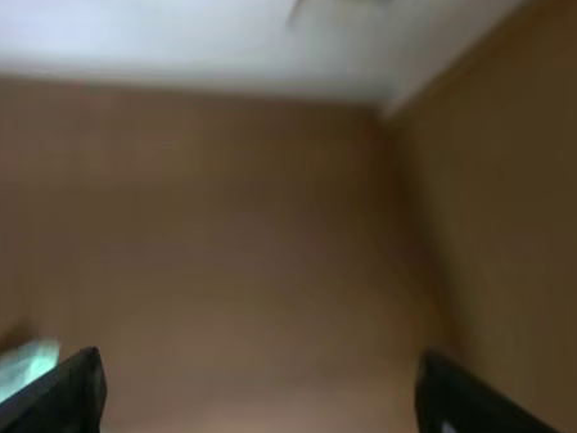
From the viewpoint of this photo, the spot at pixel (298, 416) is 45.6 centimetres away.
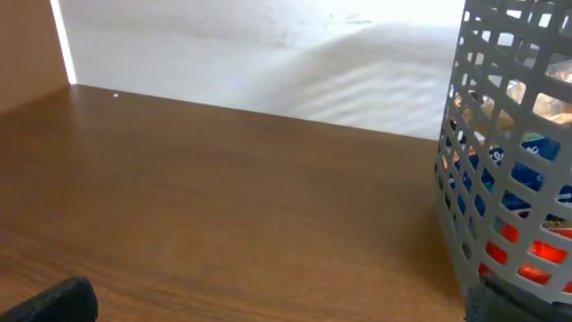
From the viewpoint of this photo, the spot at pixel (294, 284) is 32.2 centimetres away.
